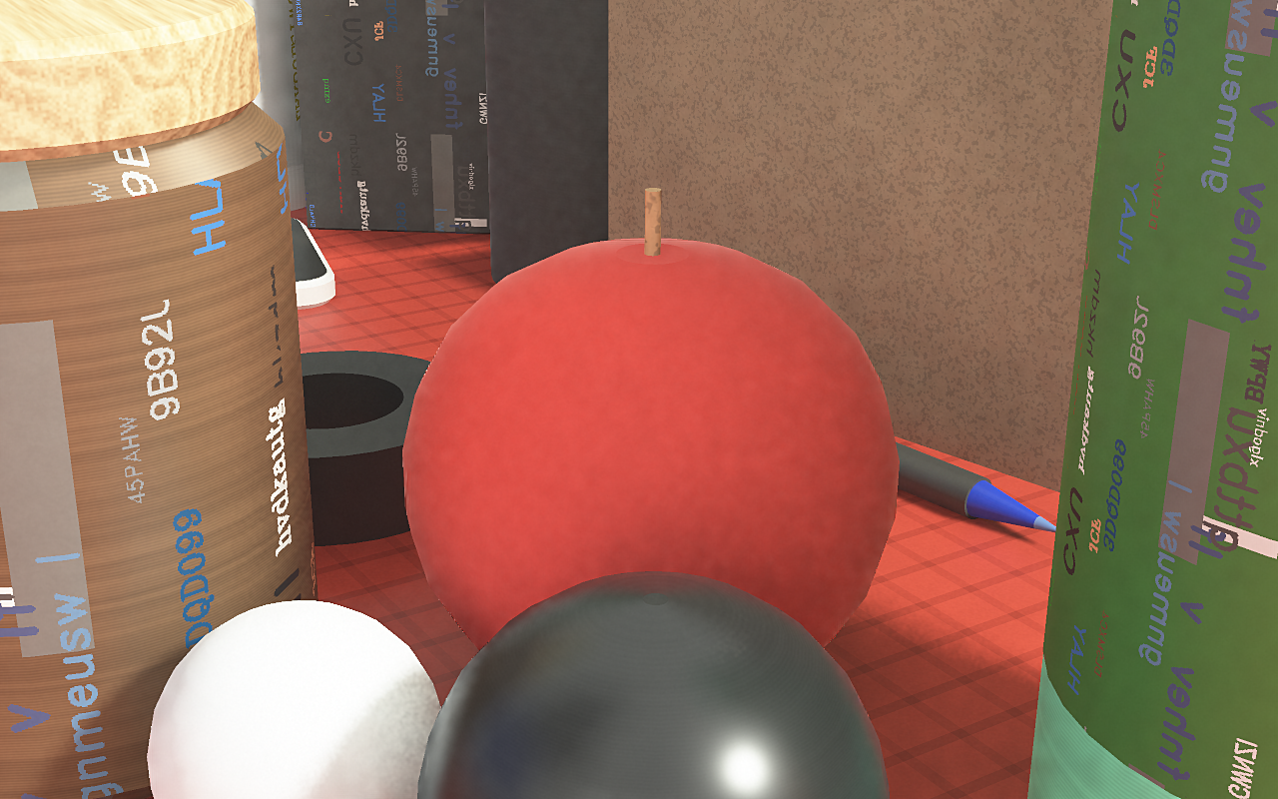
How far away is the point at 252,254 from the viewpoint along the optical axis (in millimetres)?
236

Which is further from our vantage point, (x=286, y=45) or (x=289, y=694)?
(x=286, y=45)

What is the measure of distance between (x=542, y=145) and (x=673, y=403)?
0.234 m

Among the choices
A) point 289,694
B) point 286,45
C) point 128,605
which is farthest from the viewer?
point 286,45

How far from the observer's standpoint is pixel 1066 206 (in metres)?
0.337

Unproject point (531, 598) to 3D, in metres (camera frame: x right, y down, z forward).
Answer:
(-0.016, 0.029, 0.243)

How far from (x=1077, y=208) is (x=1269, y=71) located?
0.181 metres

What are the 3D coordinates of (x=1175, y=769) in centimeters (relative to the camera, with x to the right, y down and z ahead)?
(5.9, 4.1, 18.5)

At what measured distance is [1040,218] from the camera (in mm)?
342

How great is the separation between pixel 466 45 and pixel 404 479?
0.276 meters

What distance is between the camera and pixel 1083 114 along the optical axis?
32.9cm

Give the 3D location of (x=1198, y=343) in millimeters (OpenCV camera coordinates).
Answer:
(57, -6, 171)

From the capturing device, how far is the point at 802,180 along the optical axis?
38.5 centimetres

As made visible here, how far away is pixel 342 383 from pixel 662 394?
14.7 centimetres

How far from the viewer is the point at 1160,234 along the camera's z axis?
0.569ft

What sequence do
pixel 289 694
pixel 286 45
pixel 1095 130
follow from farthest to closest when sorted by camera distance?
pixel 286 45
pixel 1095 130
pixel 289 694

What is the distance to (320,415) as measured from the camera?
37.0cm

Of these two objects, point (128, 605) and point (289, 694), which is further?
point (128, 605)

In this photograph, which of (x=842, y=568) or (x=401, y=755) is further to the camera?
(x=842, y=568)

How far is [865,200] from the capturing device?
37.3 centimetres

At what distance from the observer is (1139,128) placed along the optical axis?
17.5 centimetres

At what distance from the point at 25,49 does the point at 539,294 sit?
0.267ft

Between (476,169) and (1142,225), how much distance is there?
373 mm
